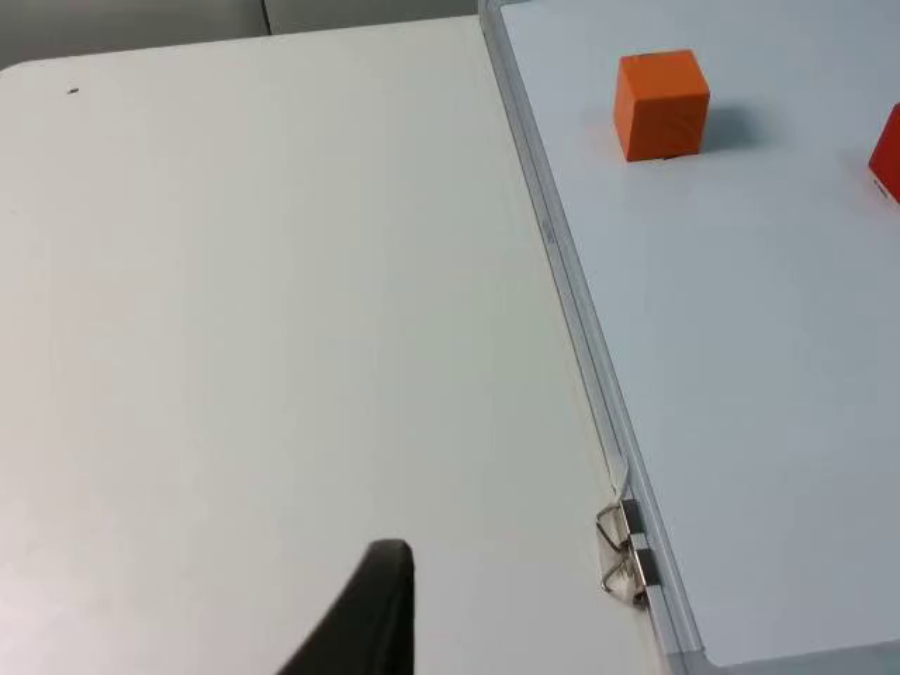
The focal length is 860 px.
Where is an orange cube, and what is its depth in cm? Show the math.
Pixel: (661, 104)
Edge pixels: (657, 53), (666, 158)
Size in pixels = √((666 − 657)² + (158 − 53)²) = 105 px
Actual size ≈ 6.8 cm
Distance from the camera = focal length × actual size / size in pixels = 860 × 6.8 / 105 = 55.7 cm
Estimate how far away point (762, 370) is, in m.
0.479
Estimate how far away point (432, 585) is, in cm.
41.5
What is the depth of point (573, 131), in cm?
62.1
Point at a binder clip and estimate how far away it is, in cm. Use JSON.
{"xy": [623, 551], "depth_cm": 41.8}
